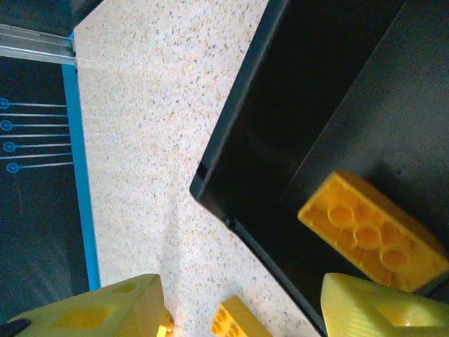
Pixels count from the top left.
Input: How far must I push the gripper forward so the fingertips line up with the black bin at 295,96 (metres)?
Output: Estimated 0.073 metres.
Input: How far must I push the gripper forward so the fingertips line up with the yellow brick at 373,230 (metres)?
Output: Estimated 0.045 metres.
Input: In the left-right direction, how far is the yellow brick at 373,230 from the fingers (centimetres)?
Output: That's 6.4 centimetres right.
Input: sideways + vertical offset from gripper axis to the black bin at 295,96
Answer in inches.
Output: Go 1.0 inches right and 1.9 inches up.
